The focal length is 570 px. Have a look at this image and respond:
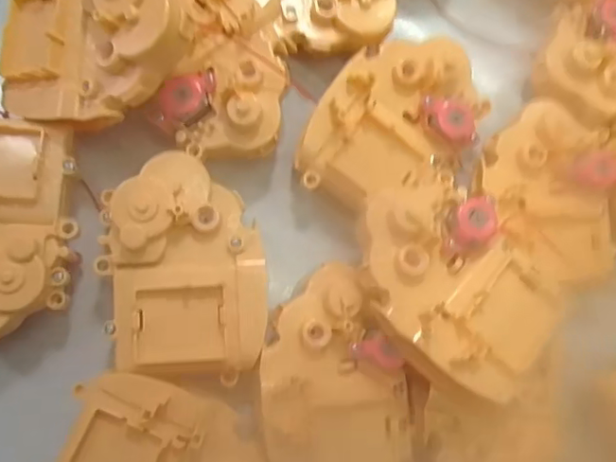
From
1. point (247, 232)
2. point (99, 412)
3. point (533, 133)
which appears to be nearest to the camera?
point (99, 412)

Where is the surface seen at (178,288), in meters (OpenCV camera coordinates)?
(-0.057, 0.025, 0.249)

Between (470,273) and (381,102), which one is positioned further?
(381,102)

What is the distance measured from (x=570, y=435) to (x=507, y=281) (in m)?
0.084

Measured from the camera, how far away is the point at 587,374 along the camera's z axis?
0.276 metres

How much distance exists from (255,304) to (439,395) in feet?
0.304

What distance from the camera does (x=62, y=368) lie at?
26.5 cm

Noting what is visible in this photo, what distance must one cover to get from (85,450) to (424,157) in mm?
203

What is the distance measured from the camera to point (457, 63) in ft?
0.926

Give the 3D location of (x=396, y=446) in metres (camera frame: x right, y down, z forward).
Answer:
(0.040, 0.097, 0.257)

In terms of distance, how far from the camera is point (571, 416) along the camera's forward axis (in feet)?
0.891

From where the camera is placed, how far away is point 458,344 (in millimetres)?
238

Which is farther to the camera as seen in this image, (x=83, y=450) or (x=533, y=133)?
(x=533, y=133)

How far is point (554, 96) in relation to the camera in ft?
1.008

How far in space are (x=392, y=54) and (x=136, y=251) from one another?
15.6cm

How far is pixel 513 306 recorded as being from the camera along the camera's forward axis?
0.248 metres

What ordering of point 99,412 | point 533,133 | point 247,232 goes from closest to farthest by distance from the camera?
point 99,412 < point 247,232 < point 533,133

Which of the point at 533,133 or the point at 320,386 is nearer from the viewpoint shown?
the point at 320,386

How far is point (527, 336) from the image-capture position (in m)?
0.245

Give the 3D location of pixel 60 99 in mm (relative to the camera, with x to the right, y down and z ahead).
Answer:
(-111, -59, 249)

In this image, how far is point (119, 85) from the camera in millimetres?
239

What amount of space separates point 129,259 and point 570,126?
22.9 cm
